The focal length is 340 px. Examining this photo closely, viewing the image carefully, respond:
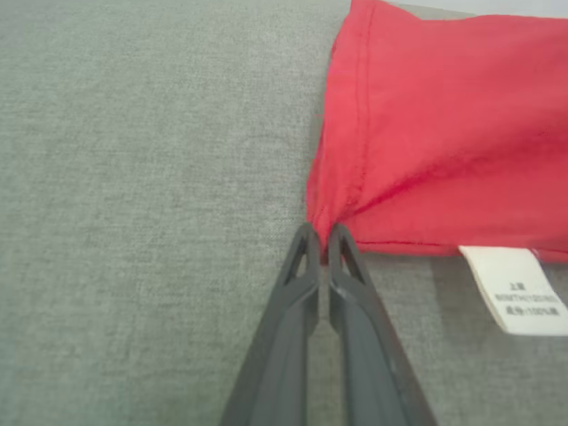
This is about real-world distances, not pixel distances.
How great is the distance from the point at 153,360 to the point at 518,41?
0.742 ft

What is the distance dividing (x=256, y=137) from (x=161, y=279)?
7.2cm

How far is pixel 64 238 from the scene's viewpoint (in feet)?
0.40

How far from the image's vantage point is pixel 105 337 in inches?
4.12

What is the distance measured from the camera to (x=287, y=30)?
222 millimetres

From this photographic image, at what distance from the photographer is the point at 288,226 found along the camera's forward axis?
0.414 ft

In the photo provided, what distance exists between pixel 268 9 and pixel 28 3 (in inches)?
6.59

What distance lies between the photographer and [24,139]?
14.7 cm

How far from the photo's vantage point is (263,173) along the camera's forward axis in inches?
5.51

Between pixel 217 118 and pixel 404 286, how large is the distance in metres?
0.11

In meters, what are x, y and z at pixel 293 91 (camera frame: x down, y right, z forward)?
(-0.063, 0.005, 0.175)

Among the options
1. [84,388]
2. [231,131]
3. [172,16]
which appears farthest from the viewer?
[172,16]

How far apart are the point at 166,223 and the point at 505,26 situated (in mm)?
218

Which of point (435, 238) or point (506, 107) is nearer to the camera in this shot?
point (435, 238)

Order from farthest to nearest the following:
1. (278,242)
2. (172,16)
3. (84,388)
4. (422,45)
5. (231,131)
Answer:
1. (172,16)
2. (422,45)
3. (231,131)
4. (278,242)
5. (84,388)

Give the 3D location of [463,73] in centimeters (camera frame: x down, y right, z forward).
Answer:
(-6.9, 8.9, 15.9)

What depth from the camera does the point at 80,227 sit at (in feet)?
0.41

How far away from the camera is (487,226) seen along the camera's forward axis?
0.12 metres

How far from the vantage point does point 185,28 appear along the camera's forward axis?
21.4 cm

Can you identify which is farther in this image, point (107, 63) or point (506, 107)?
point (107, 63)

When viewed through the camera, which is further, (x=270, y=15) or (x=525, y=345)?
(x=270, y=15)

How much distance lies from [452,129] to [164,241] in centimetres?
11.9

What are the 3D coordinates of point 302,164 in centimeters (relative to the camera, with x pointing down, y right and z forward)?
(-2.1, 0.8, 14.4)
